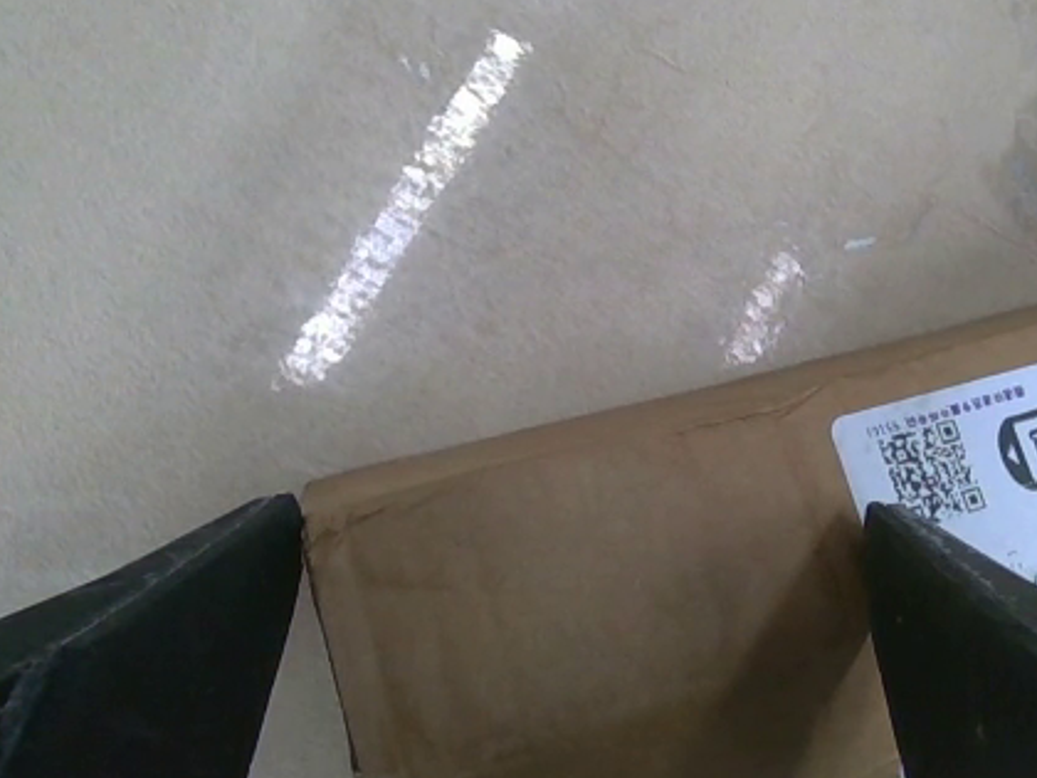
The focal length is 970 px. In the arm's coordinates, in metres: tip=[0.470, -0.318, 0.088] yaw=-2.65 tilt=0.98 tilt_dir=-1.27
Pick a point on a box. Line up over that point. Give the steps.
Box: pixel (596, 621)
Where the gripper would land: (577, 522)
Error right in the picture ≈ 0.001 m
Error up in the picture ≈ -0.014 m
Picture right, in the arm's axes = (cos(yaw), sin(yaw)) = (cos(-2.65), sin(-2.65)) = (-0.882, -0.472)
Picture up, in the arm's axes = (-sin(yaw), cos(yaw)) = (0.472, -0.882)
Move = error right × picture right + error up × picture up = 0.001 × (-0.882, -0.472) + (-0.014) × (0.472, -0.882) = (-0.007, 0.012) m
Target = tip + move = (0.470, -0.318) + (-0.007, 0.012) = (0.463, -0.306) m
Length of the move = √((-0.007)² + 0.012²) = 0.014 m
Lined up before the move (within 0.02 m)? 0.014 < 0.02, so yes
